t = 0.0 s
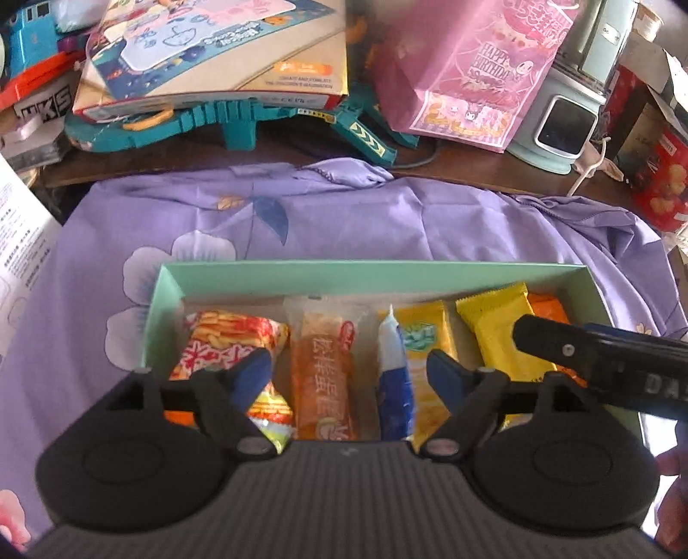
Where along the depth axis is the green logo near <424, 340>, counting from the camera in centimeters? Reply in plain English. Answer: About 23.9 centimetres from the camera.
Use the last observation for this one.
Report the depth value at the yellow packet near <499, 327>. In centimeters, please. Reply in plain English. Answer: It's roughly 24.4 centimetres from the lens.
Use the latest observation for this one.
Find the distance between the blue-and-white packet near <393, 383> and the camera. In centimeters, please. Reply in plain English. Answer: The camera is 20.6 centimetres from the blue-and-white packet near <393, 383>.
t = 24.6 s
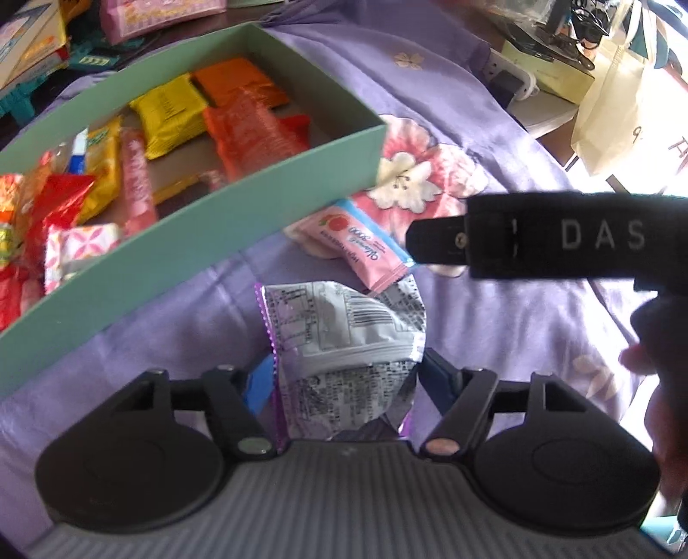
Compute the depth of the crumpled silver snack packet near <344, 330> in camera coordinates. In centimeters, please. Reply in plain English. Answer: Approximately 12.8 centimetres.
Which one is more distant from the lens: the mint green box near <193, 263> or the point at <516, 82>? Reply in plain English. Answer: The point at <516, 82> is further away.
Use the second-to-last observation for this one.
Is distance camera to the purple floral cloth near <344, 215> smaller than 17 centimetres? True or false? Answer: False.
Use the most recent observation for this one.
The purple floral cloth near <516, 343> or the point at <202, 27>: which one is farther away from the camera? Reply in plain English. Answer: The point at <202, 27> is the more distant one.
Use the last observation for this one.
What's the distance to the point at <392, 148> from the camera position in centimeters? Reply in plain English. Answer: Roughly 25.3 centimetres from the viewpoint.
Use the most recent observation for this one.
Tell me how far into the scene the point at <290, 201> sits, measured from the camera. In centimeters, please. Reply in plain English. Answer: Looks like 18.9 centimetres.
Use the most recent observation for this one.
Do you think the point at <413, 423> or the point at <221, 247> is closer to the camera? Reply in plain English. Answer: The point at <413, 423>, it seems.
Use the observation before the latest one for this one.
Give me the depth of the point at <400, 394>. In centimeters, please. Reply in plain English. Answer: Somewhere near 20.0 centimetres.
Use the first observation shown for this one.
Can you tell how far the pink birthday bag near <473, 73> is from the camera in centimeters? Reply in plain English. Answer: 29.5 centimetres, roughly.
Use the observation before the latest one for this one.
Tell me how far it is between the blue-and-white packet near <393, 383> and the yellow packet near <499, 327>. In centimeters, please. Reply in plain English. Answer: That's roughly 10.7 centimetres.
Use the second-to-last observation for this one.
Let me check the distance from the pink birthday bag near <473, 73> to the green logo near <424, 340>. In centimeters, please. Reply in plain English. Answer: 30.2 centimetres
